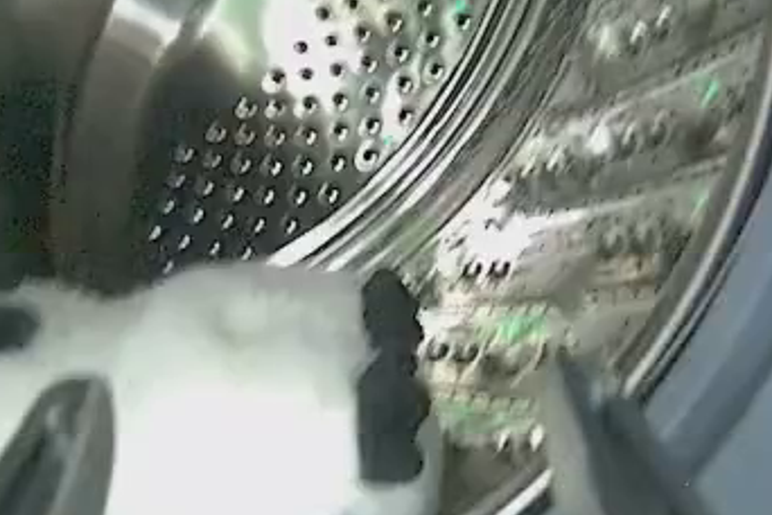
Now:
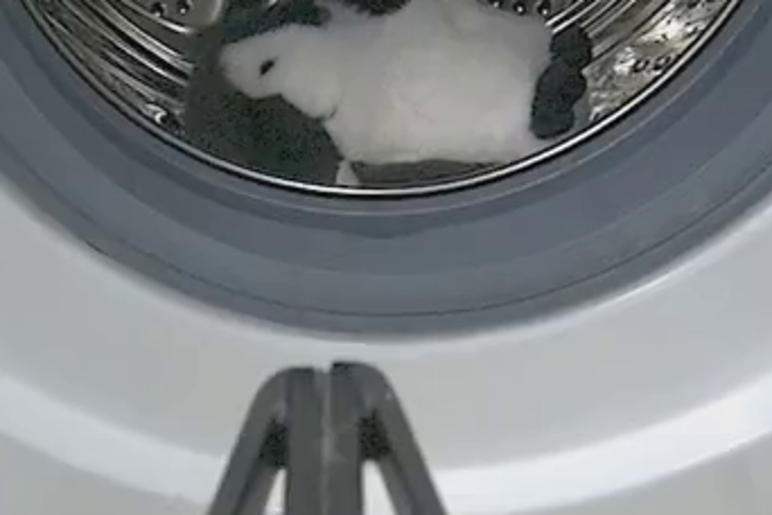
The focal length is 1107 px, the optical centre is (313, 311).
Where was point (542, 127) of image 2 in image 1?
[382, 472]
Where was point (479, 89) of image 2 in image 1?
[278, 429]
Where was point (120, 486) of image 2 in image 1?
out of view
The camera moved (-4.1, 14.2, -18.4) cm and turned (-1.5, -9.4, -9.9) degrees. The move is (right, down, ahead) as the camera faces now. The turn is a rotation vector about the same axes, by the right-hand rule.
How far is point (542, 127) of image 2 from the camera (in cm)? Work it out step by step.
Match in image 1: (382, 472)
Lens distortion: small
Without the rotation = (382, 472) rotated by (1.5, 9.4, 9.9) degrees = (539, 471)
Parallax in y = 471 - 127 = 344 px
Pixels from centre = 471 - 311 = 160 px
Depth = (focal length · move down - pixels from centre · move ahead) / parallax = (1107 · 14.2 - 160 · (-18.4)) / 344 = (15719.4 - (-2944)) / 344 = 18663.4 / 344 = 54.3 cm
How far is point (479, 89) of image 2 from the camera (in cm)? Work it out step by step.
Match in image 1: (278, 429)
Lens distortion: small
Without the rotation = (278, 429) rotated by (1.5, 9.4, 9.9) degrees = (442, 408)
Parallax in y = 408 - 89 = 319 px
Pixels from centre = 408 - 311 = 97 px
Depth = (focal length · move down - pixels from centre · move ahead) / parallax = (1107 · 14.2 - 97 · (-18.4)) / 319 = (15719.4 - (-1784.8)) / 319 = 17504.2 / 319 = 54.9 cm
